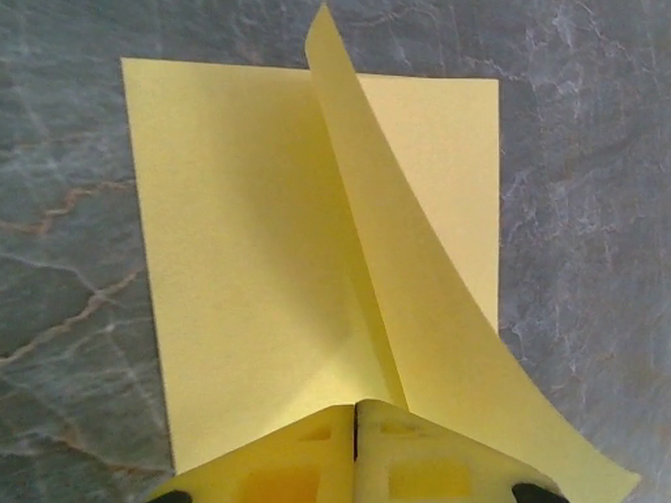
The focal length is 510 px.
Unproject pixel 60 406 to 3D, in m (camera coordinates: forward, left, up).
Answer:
(0.081, 0.042, -0.024)

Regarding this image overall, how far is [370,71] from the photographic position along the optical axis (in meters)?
0.113

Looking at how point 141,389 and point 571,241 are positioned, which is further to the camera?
point 571,241

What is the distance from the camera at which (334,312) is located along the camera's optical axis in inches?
4.49

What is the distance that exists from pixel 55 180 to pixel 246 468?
5.0cm

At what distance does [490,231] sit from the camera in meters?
0.141

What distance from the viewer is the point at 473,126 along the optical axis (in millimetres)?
136

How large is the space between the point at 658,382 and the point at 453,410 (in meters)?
0.211

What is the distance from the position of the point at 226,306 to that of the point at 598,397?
18.3 centimetres

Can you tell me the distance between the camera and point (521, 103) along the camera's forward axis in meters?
0.152

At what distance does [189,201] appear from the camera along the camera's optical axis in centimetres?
9.0

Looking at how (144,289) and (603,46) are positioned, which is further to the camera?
(603,46)

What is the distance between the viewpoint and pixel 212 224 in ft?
0.306

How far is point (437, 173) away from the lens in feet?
0.421

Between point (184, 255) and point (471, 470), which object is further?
point (184, 255)

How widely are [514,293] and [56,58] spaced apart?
0.137 m

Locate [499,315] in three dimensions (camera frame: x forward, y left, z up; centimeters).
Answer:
(15.5, -5.0, -2.0)
